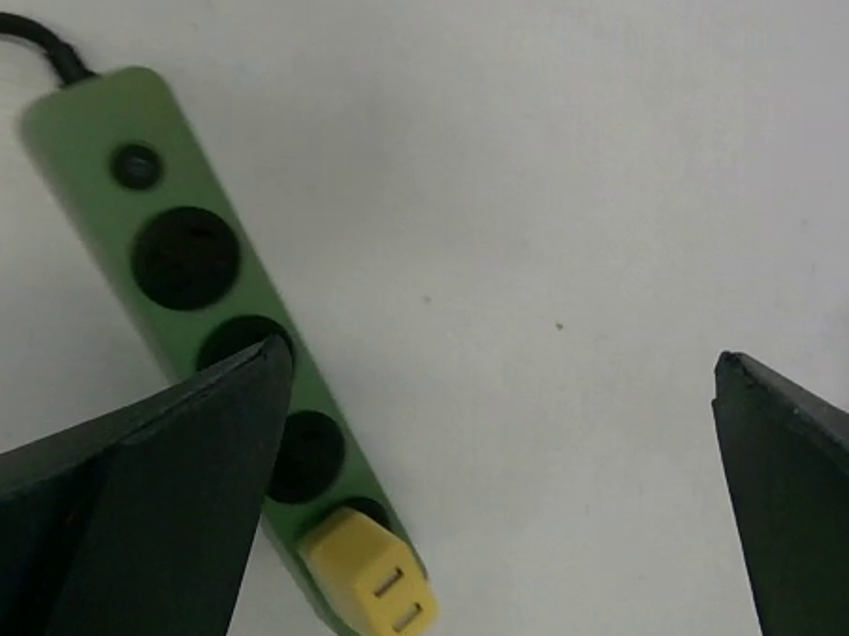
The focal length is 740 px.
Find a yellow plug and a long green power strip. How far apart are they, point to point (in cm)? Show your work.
Yellow plug: pixel (368, 572), depth ≈ 25.8 cm
Long green power strip: pixel (121, 157), depth ≈ 24.1 cm
Offset across the image ≈ 16.3 cm
Depth offset = 25.8 − 24.1 = 1.7 cm
Total distance = √(offset across the image² + depth offset²) = √(16.3² + 1.7²) = 16.4 cm
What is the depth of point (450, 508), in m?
0.37
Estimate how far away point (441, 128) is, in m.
0.35
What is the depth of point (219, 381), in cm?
11.9
